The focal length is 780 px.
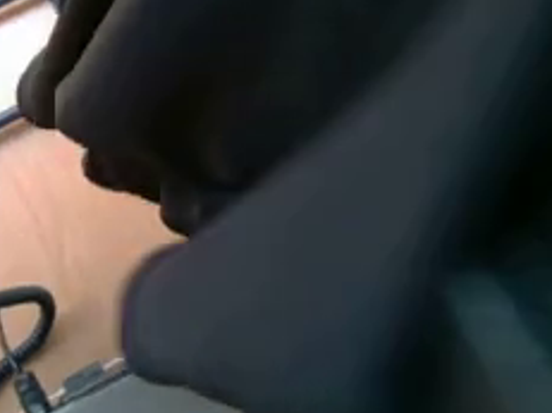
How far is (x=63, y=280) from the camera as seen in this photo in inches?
40.47

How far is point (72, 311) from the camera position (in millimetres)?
1024

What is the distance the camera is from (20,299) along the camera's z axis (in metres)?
0.976

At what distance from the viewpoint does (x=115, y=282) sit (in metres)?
1.050

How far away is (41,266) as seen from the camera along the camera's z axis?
3.354ft

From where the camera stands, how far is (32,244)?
1.024m

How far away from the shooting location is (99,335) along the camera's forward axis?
1.028m

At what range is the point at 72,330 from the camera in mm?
1018

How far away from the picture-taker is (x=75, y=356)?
1013 mm
